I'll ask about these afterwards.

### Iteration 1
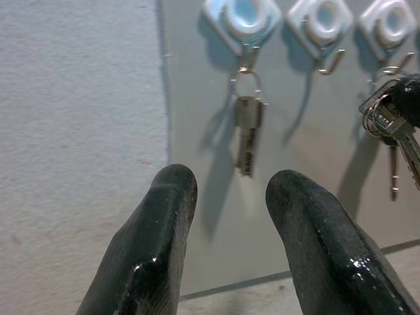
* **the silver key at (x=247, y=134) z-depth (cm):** 17.2
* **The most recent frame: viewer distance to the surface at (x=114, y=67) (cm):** 16.1

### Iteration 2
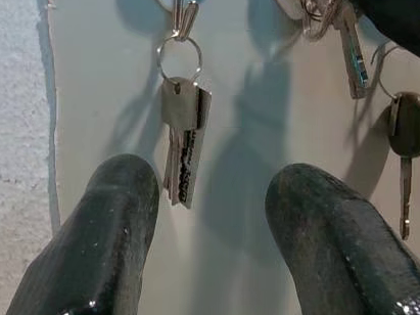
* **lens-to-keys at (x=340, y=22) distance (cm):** 17.7
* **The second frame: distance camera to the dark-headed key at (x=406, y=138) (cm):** 21.0
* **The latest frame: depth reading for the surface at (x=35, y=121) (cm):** 16.1
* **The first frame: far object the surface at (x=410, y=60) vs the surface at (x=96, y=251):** surface at (x=410, y=60)
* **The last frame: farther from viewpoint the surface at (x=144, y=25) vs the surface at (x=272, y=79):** surface at (x=272, y=79)
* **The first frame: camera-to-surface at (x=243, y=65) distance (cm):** 18.0
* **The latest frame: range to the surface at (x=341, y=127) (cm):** 22.0
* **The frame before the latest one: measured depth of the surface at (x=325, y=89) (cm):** 20.3
